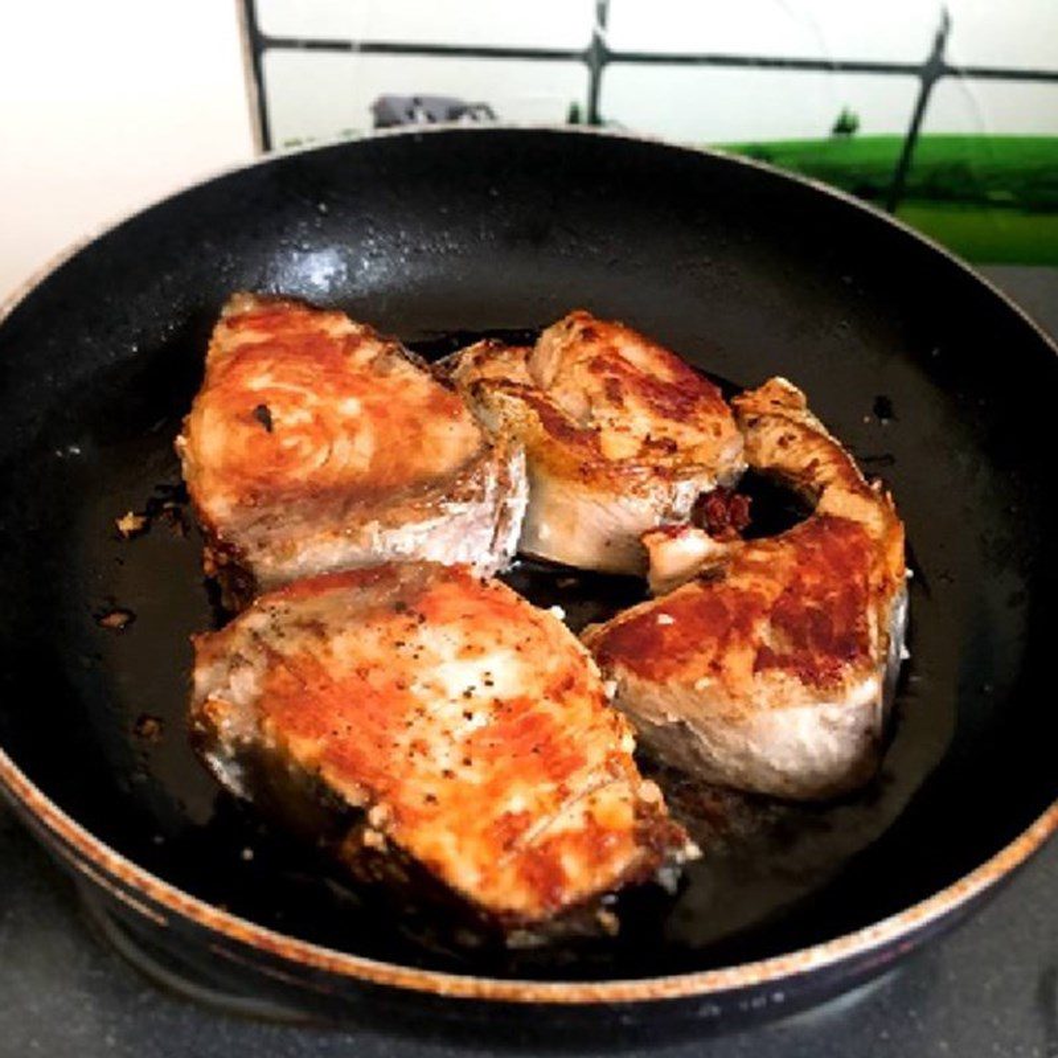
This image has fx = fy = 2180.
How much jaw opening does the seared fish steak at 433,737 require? Around 7.7 centimetres.
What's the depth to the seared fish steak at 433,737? Around 52.3 centimetres.
